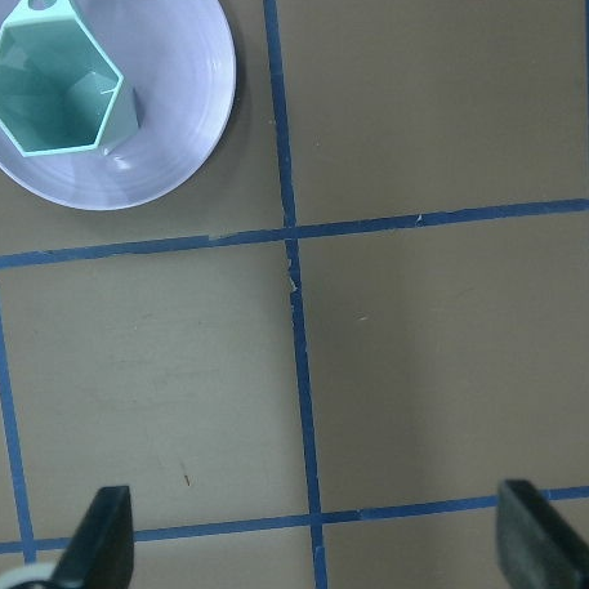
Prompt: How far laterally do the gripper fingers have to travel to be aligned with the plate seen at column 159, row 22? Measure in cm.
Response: 9.2 to the left

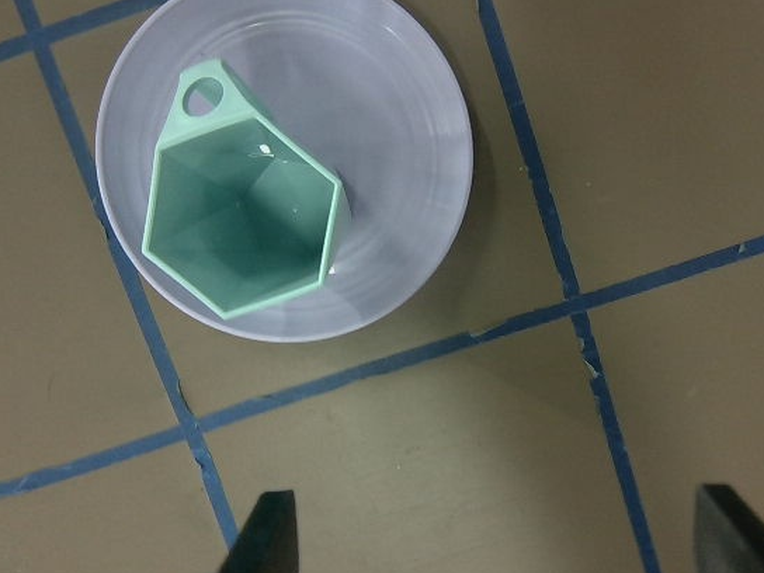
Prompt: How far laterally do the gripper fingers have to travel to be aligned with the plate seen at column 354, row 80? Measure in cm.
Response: 6.7 to the left

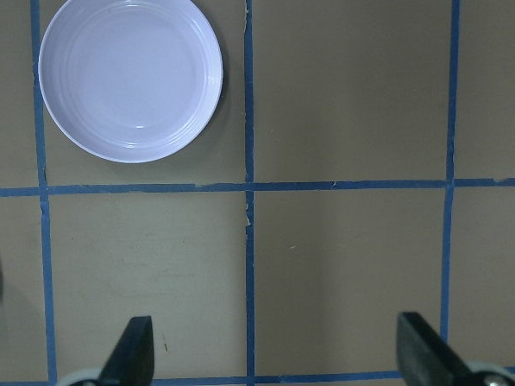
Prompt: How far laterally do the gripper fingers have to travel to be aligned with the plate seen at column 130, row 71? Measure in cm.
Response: 14.1 to the left

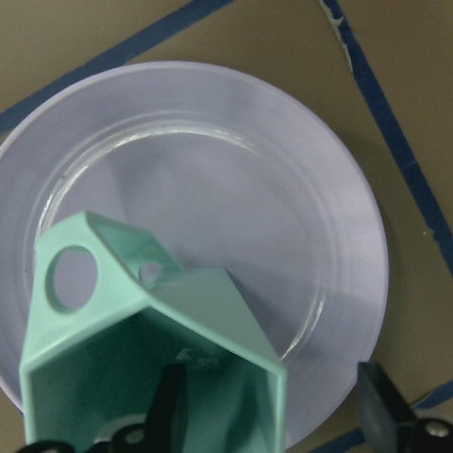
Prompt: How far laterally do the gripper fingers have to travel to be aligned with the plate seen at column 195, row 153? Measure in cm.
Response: 3.6 to the left

